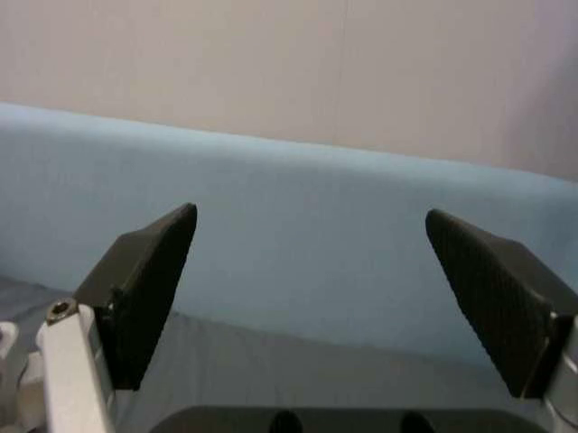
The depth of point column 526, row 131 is 734 mm.
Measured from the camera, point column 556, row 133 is 726 mm away.
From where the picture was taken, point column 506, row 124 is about 739 mm away.
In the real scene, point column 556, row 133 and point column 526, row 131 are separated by 70 mm, point to point.
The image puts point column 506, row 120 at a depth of 737 mm.
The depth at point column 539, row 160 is 744 mm.
